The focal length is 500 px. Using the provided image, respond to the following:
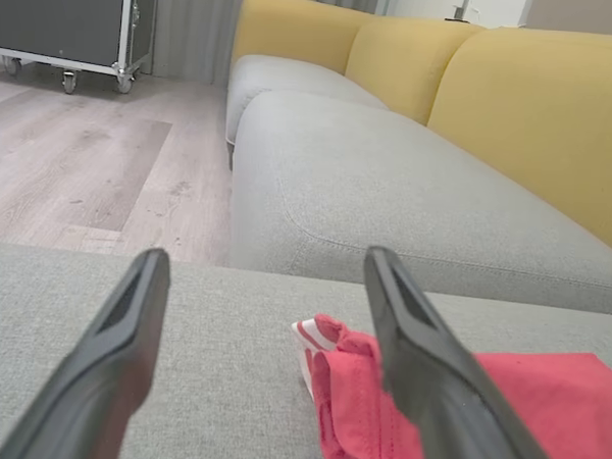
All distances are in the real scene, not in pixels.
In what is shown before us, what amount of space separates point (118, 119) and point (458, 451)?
2272 millimetres

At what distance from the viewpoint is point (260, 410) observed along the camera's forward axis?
25.5 centimetres

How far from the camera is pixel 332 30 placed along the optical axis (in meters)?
2.641

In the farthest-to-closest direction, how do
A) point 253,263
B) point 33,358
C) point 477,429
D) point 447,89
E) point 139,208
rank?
point 447,89 → point 139,208 → point 253,263 → point 33,358 → point 477,429

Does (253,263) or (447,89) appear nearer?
(253,263)

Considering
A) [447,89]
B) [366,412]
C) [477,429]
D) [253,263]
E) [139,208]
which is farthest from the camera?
[447,89]

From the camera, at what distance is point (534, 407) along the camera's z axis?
233 millimetres

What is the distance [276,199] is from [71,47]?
6.749ft

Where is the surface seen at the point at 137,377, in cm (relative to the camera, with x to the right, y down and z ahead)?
(-2.7, 2.4, 7.7)

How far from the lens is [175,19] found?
3.309m

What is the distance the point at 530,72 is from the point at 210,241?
86.5 cm

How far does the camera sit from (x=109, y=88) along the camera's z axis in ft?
8.719

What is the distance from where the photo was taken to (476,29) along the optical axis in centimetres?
162.0

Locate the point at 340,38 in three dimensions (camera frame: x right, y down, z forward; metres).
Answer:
(0.177, -1.022, 2.663)

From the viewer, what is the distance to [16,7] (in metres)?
2.160

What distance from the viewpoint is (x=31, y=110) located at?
6.449 ft

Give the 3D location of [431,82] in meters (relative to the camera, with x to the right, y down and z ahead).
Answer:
(0.412, -0.490, 1.680)

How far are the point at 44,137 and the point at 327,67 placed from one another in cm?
155.7

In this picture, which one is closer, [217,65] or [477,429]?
[477,429]

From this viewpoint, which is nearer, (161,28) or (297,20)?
(297,20)

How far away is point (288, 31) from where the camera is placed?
262.2 centimetres

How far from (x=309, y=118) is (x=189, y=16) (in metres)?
2.602

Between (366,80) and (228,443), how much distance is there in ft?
7.371
